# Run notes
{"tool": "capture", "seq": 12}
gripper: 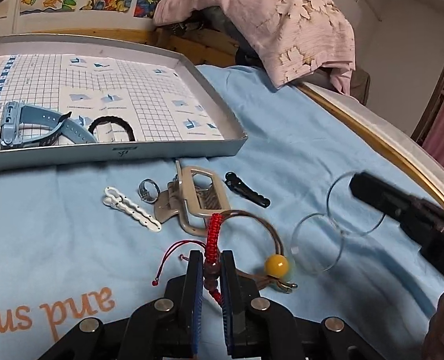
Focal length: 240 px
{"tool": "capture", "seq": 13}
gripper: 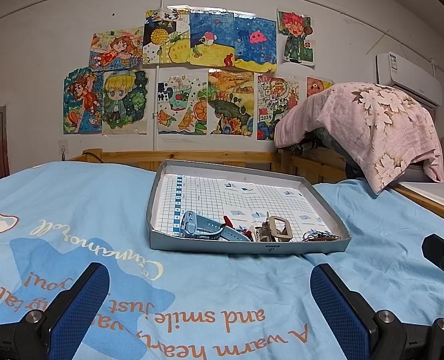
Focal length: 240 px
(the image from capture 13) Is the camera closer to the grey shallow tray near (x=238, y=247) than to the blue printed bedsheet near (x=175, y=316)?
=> no
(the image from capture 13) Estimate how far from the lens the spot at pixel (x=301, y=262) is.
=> By my estimate, the spot at pixel (x=301, y=262) is 34 cm from the camera.
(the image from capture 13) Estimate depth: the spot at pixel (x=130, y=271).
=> The spot at pixel (x=130, y=271) has a depth from the camera of 26 cm.
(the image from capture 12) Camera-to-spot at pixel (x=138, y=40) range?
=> The spot at pixel (x=138, y=40) lies at roughly 95 cm from the camera.
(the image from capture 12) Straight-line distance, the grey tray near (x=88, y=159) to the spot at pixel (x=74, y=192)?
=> A string stretched from the grey tray near (x=88, y=159) to the spot at pixel (x=74, y=192) would measure 3 cm.
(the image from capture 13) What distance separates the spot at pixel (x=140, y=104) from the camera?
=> The scene depth at the spot at pixel (x=140, y=104) is 119 cm.
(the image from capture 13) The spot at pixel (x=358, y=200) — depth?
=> By my estimate, the spot at pixel (x=358, y=200) is 52 cm from the camera.
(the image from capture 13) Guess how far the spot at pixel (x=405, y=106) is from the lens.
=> The camera's distance to the spot at pixel (x=405, y=106) comes out to 62 cm.
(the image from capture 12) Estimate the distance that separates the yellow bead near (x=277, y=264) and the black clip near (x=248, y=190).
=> The 3D distance between the yellow bead near (x=277, y=264) and the black clip near (x=248, y=190) comes to 10 cm.
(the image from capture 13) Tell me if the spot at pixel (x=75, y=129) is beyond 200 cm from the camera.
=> no
